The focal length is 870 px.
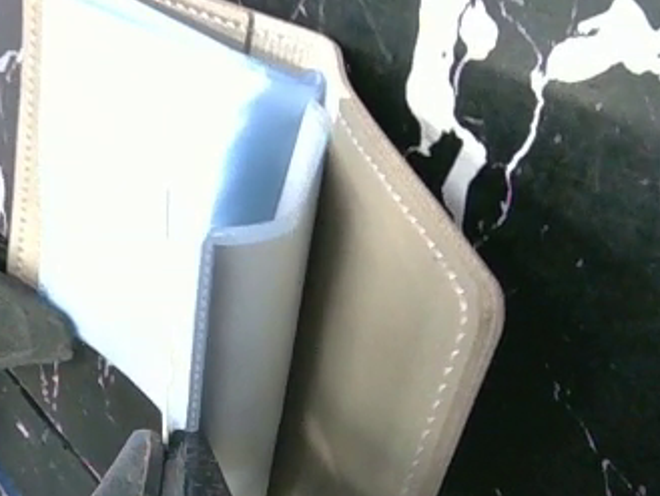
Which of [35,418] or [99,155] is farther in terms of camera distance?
[35,418]

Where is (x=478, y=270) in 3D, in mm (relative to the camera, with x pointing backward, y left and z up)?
(-141, -23, -4)

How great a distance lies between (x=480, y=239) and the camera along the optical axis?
156 mm

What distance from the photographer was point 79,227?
0.209 meters

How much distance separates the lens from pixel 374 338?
0.512 feet

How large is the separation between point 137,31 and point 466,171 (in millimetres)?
70

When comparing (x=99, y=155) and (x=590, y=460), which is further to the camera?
(x=99, y=155)

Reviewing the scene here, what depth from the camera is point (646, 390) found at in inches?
5.37

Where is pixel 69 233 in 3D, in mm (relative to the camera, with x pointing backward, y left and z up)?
(-213, 65, 4)

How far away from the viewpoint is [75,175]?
0.665 ft

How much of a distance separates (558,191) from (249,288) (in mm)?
51

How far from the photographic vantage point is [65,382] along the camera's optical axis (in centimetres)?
30.8

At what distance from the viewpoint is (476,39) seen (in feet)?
0.492

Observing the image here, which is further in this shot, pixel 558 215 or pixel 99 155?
pixel 99 155

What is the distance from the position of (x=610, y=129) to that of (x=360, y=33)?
0.054 meters

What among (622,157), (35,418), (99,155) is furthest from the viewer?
(35,418)

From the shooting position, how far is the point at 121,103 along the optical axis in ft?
0.598

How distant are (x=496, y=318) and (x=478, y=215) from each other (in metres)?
0.022

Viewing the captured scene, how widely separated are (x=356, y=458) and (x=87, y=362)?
0.503 feet

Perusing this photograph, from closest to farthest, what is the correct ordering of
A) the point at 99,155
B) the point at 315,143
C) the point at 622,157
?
1. the point at 622,157
2. the point at 315,143
3. the point at 99,155

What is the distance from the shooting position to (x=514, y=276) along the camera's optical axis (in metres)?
0.152

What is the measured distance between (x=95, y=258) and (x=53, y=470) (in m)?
0.173

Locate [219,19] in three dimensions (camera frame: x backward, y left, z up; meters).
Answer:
(-0.187, 0.024, 0.048)
